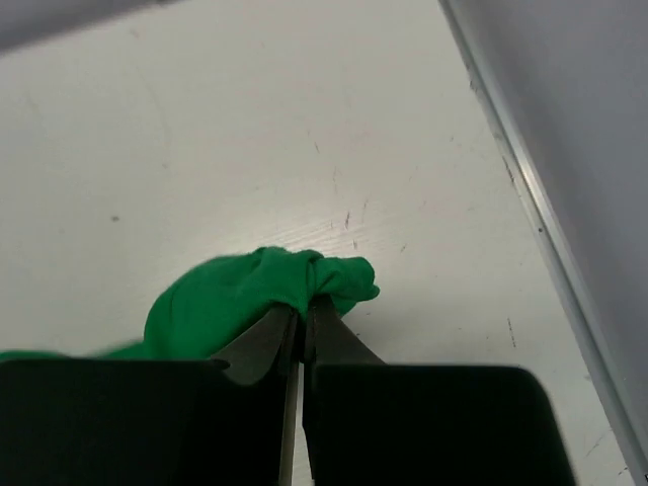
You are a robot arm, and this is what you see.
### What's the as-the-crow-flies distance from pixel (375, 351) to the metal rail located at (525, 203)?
About 210 millimetres.

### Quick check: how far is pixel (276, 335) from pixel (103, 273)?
About 367 millimetres.

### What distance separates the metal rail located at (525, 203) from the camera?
About 393 millimetres.

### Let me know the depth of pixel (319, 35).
About 425 millimetres.

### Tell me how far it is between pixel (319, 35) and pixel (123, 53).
About 217 millimetres.

